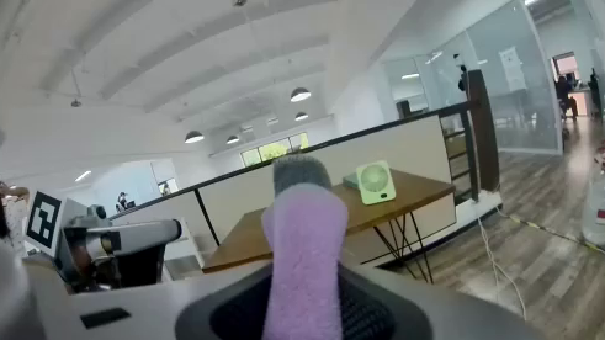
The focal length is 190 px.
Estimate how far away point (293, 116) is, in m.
6.901
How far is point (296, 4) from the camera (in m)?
2.892
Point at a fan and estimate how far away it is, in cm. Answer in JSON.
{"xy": [373, 181], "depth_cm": 72.8}
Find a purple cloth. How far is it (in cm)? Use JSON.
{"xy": [302, 270], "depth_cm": 7.3}
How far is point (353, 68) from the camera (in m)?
3.650
